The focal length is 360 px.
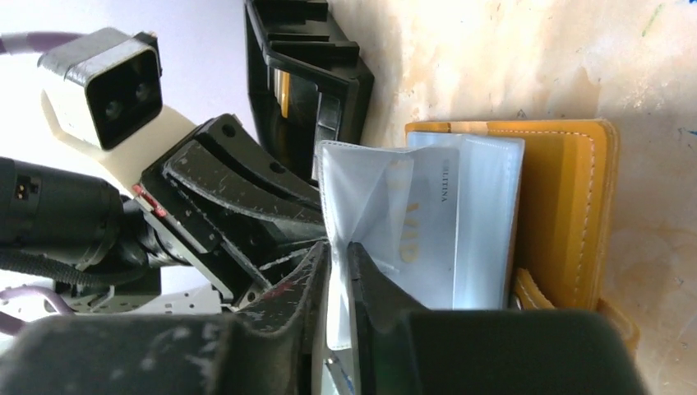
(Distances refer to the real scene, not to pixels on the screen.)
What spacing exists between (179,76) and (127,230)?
1.818ft

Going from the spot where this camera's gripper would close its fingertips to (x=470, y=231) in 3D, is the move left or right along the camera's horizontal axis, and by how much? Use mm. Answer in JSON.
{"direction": "right", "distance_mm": 50}

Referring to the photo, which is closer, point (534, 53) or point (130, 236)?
point (534, 53)

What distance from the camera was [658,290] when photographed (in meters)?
0.10

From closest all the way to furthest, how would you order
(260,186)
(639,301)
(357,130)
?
(639,301)
(260,186)
(357,130)

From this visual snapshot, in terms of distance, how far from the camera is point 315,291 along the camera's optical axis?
0.10 m

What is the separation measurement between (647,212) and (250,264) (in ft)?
0.57

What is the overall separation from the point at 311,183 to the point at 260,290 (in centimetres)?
12.9

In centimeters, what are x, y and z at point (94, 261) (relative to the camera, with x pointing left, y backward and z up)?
(15.9, -22.0, -3.8)

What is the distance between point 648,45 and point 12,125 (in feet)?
2.74

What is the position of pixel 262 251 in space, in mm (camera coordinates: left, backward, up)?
(49, -201, -29)

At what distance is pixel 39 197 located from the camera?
18.9cm

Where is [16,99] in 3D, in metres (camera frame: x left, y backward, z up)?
(0.561, -0.594, 0.168)

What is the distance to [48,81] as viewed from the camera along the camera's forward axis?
0.478 feet

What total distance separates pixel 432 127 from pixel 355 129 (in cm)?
11.1

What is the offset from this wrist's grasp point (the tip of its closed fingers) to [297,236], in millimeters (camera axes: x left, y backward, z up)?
(24, -45, 1)

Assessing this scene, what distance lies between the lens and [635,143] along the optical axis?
0.346ft

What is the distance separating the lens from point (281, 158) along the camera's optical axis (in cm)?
34.2

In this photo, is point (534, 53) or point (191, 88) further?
point (191, 88)

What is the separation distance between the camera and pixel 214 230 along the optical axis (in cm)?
18.6

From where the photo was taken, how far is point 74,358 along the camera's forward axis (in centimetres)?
3.1

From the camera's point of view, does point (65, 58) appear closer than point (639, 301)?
No

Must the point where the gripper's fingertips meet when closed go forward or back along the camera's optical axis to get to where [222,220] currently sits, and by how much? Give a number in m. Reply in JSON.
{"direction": "forward", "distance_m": 0.038}

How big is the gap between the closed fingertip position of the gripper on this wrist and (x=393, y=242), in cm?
2.3

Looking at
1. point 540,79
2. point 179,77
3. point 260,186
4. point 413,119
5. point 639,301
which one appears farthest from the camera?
point 179,77

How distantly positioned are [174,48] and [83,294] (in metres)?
0.55

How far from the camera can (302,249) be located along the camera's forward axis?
0.640 feet
